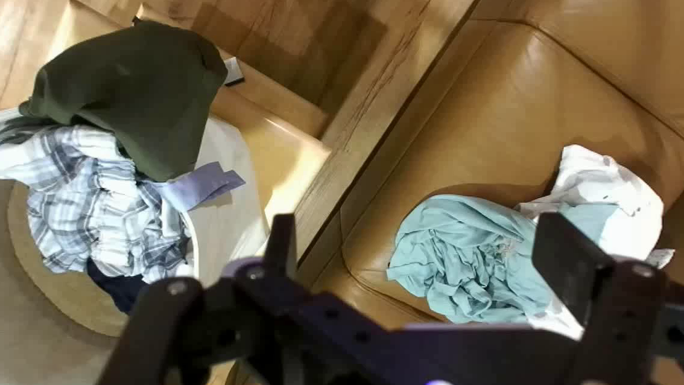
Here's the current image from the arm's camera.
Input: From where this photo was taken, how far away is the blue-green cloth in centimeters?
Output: about 82.9 centimeters
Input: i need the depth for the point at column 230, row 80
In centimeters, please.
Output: about 108.1 centimeters
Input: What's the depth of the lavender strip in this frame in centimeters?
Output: about 48.2 centimeters
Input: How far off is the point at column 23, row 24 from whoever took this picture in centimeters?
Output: about 109.9 centimeters
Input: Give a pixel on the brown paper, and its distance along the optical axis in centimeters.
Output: not in frame
